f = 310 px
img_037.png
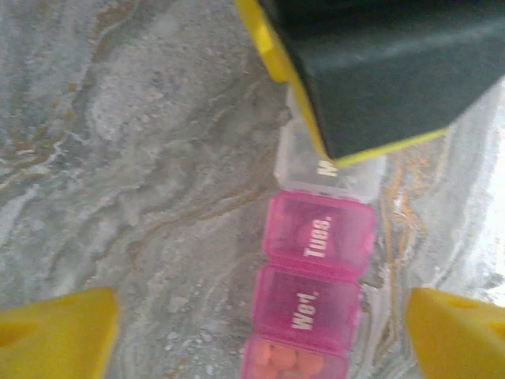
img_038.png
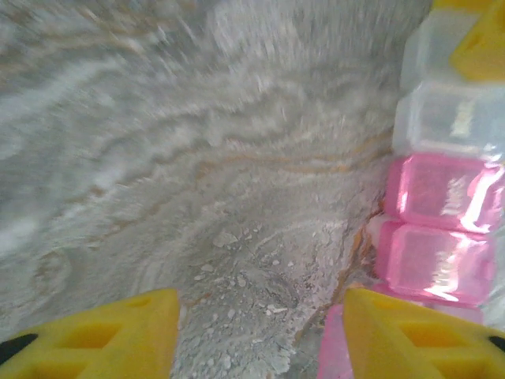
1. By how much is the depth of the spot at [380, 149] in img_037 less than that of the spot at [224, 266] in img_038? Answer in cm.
6.3 cm
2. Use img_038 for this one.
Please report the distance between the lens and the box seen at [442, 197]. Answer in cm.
about 12.2 cm
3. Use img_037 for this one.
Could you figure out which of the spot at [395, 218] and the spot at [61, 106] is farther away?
the spot at [61, 106]
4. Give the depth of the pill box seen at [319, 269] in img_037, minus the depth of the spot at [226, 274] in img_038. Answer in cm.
-2.5 cm
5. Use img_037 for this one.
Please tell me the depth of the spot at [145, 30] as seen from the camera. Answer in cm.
about 15.7 cm
